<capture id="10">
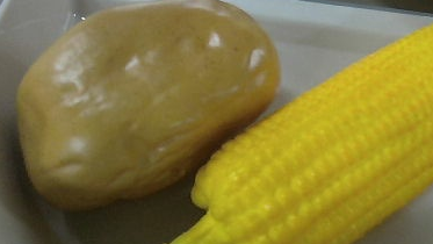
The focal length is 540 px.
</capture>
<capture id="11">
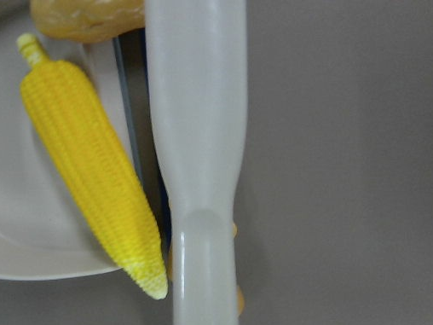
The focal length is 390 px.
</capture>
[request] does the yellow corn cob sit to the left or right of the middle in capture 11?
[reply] left
